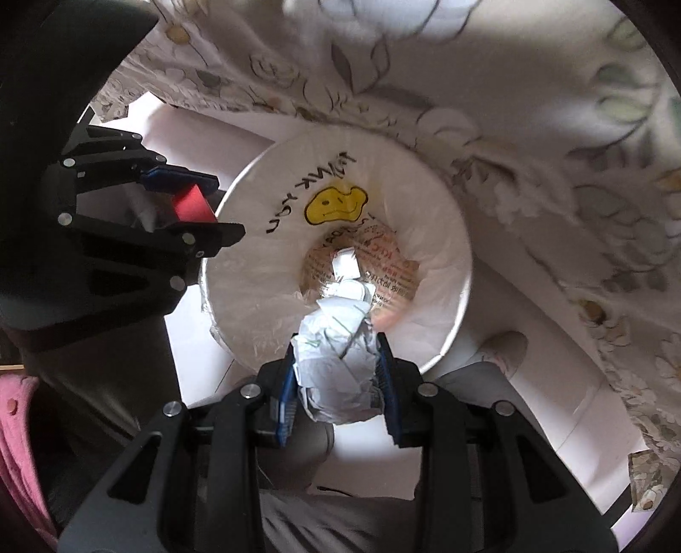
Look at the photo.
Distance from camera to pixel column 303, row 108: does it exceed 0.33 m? No
